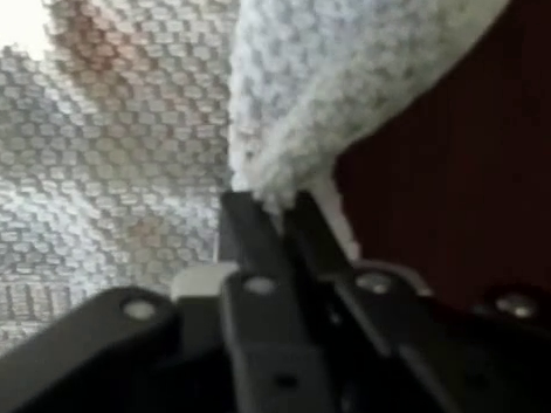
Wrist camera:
How distant is pixel (436, 263) from pixel (211, 186), in centimeters? No need to be exact. Spell it out.
Answer:
Six centimetres
How distant is pixel (137, 90) from pixel (448, 221), in centimeters? No need to be exact. Spell it out.
Answer:
Nine centimetres
How distant is pixel (442, 385) from pixel (537, 188), in centimeters? No need to be exact. Spell it out.
Answer:
Fourteen centimetres
Which of pixel (442, 385) and pixel (537, 188) is at the front, depth-wise?
Answer:
Pixel (442, 385)
